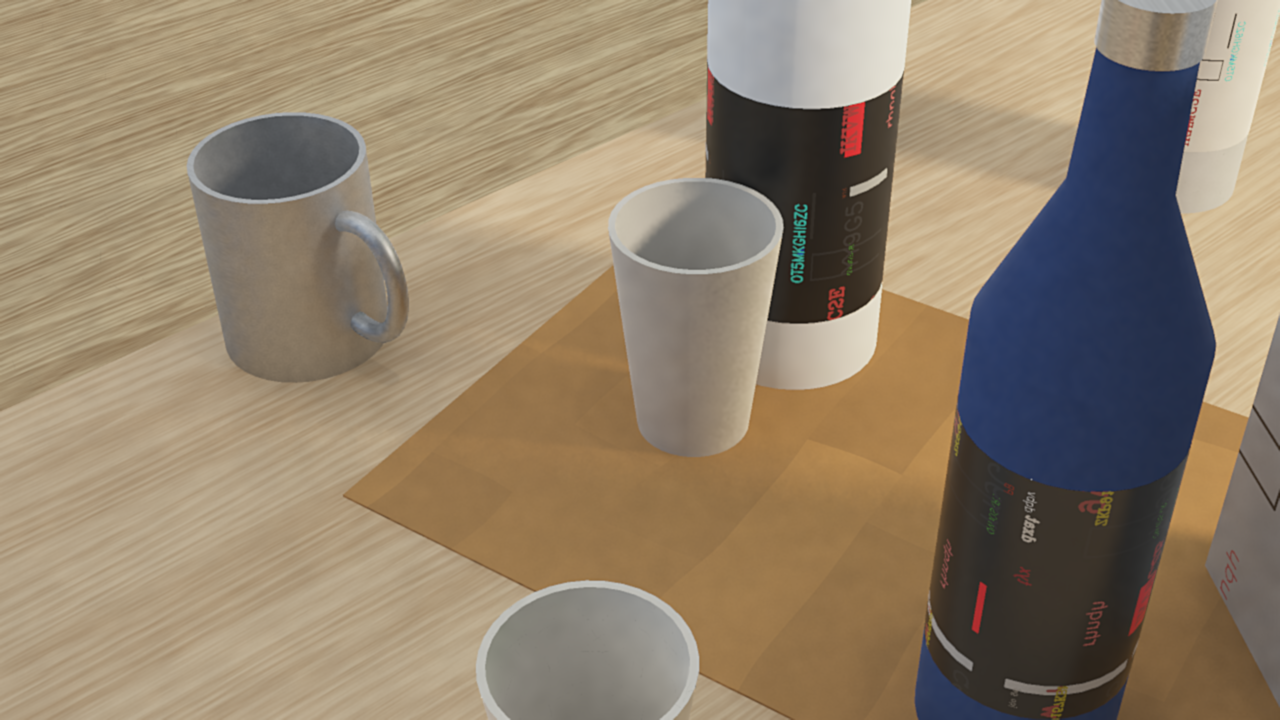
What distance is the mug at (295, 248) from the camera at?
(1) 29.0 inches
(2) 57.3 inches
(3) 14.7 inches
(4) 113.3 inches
(1)
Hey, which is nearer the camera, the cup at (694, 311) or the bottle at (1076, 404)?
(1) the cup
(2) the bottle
(2)
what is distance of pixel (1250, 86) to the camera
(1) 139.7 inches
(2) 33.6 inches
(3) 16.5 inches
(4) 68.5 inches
(2)
